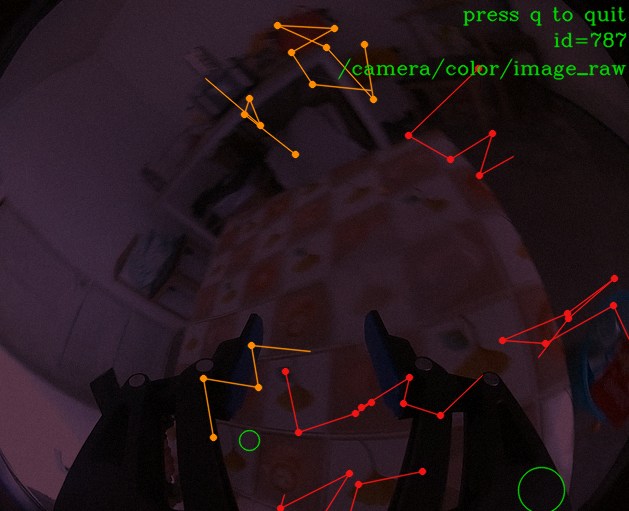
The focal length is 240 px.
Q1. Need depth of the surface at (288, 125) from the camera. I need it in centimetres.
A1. 146 centimetres

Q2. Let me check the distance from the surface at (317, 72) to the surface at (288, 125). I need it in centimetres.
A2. 48 centimetres

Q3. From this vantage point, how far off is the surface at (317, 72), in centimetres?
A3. 133 centimetres

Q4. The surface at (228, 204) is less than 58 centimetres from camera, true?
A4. No

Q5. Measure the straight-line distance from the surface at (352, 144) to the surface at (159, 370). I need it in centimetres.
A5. 211 centimetres

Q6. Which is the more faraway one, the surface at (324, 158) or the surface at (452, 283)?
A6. The surface at (324, 158)

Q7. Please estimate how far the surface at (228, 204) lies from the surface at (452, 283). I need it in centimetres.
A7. 129 centimetres

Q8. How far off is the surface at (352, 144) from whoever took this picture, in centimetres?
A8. 134 centimetres

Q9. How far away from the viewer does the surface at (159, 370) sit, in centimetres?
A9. 145 centimetres

